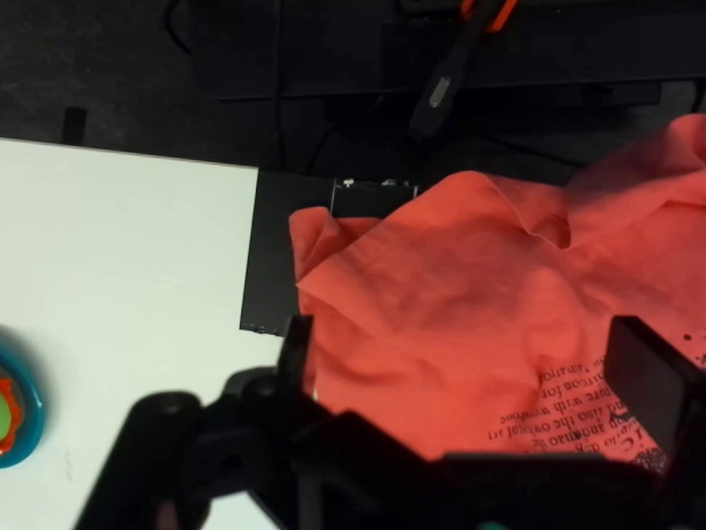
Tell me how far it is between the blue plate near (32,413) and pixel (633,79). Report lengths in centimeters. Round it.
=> 45 centimeters
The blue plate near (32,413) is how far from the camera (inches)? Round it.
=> 15 inches
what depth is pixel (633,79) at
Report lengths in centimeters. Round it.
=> 34 centimeters
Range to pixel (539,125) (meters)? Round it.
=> 1.07 meters
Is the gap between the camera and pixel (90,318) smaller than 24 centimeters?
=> nope
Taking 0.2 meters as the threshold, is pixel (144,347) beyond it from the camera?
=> yep
